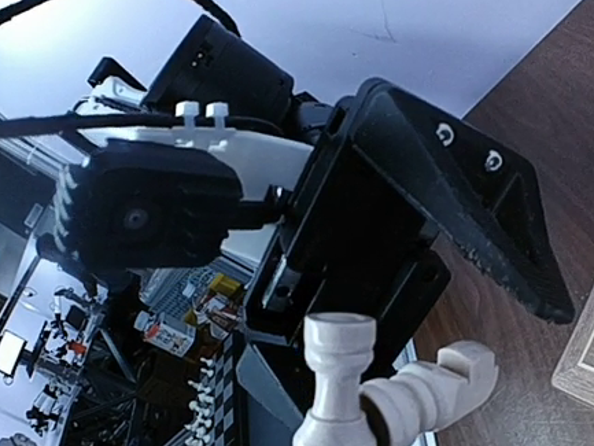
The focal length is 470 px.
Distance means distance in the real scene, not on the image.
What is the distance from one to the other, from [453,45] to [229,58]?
55.3cm

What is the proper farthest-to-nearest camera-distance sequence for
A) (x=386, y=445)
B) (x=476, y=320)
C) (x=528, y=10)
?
(x=528, y=10)
(x=476, y=320)
(x=386, y=445)

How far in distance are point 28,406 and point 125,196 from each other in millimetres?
3860

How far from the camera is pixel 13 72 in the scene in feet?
2.135

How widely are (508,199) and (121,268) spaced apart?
0.398 ft

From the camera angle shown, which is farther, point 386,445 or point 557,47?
point 557,47

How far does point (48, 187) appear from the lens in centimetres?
84.0

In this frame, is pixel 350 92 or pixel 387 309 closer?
pixel 387 309

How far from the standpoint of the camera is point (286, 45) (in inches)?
25.86

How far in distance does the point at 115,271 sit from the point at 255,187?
60 millimetres

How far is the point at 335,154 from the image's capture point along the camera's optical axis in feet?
0.487

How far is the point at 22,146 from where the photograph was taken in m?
0.727

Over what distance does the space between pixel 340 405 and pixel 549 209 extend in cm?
43.7

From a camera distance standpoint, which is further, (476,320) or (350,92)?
(350,92)

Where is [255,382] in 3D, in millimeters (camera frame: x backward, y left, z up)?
(-166, 16, -59)

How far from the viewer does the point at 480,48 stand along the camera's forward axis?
649 millimetres

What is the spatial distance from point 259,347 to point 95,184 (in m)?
0.087

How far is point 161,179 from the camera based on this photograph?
12.7 cm

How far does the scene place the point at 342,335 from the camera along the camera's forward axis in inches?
3.07

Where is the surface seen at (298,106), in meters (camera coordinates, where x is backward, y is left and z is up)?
(-0.249, 0.000, 0.064)

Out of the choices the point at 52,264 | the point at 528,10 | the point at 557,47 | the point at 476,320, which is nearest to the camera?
the point at 476,320

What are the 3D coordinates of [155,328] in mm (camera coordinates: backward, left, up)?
(-911, 292, -213)

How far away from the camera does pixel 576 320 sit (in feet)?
1.123
